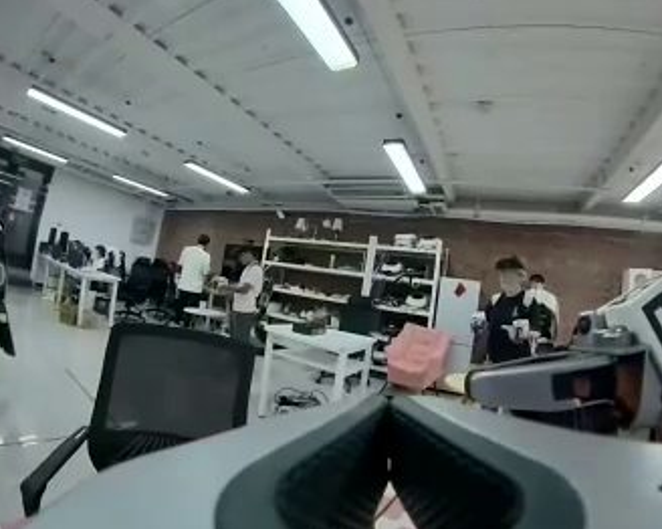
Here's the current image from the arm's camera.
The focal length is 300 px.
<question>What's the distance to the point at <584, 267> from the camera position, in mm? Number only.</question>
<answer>3389</answer>
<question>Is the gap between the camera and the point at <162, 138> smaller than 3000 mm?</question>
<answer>no</answer>
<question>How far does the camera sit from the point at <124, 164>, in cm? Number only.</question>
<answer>507.1</answer>
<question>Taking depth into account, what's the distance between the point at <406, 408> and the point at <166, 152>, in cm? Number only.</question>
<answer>550.0</answer>
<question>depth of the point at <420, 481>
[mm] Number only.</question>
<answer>86</answer>
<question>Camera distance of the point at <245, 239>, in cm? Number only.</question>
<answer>526.8</answer>
